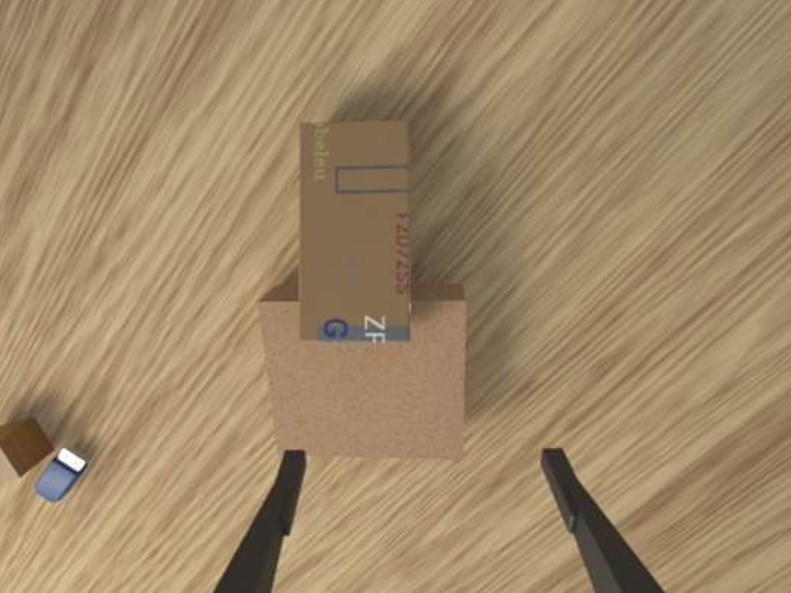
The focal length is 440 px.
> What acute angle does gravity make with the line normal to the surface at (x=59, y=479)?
1°
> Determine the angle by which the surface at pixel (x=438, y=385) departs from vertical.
90°
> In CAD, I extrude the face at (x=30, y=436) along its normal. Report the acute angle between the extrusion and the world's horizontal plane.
0°
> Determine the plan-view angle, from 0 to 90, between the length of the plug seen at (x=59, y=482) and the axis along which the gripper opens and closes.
51°
